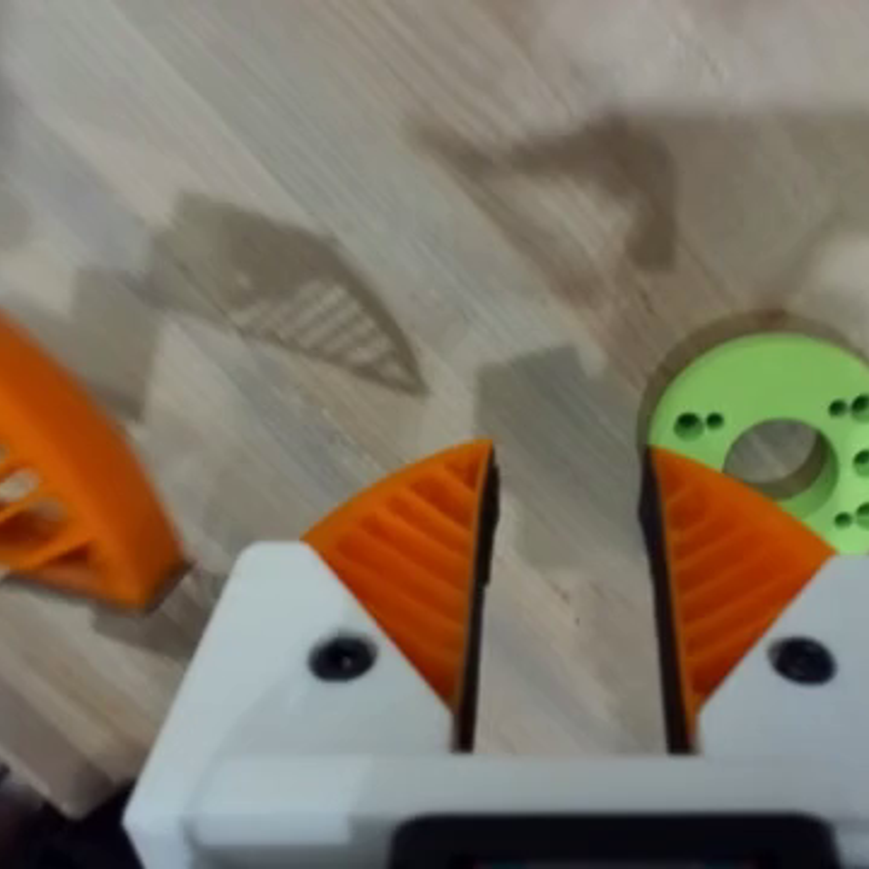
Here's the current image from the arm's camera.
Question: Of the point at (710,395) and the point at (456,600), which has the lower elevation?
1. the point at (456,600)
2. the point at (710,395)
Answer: 2

